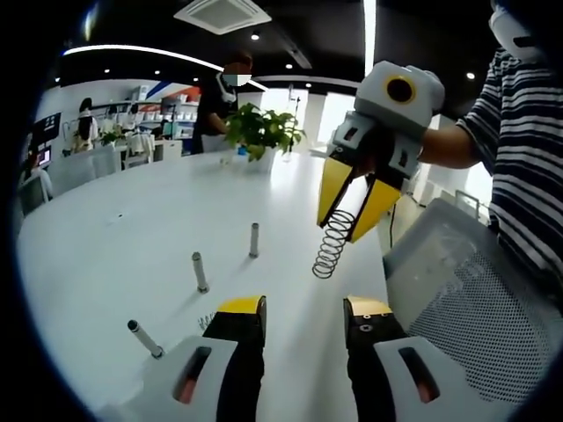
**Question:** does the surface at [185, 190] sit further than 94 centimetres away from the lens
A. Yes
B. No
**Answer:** B

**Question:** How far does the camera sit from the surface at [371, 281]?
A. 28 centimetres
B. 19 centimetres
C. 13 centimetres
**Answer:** A

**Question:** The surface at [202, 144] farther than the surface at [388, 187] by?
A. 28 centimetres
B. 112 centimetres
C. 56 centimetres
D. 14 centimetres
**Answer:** B

